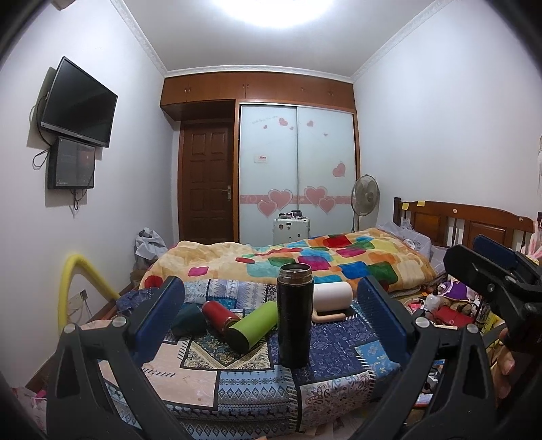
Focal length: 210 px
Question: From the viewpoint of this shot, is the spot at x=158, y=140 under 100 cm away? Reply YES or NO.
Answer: NO

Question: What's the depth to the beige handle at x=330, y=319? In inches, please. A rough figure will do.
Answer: 19 in

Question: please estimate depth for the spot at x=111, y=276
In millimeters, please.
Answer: 1268 mm

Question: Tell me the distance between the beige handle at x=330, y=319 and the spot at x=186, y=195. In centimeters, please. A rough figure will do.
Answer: 286 cm

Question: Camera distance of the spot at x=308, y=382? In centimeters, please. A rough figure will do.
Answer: 28 cm

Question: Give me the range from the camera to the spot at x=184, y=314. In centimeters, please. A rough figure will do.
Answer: 42 cm

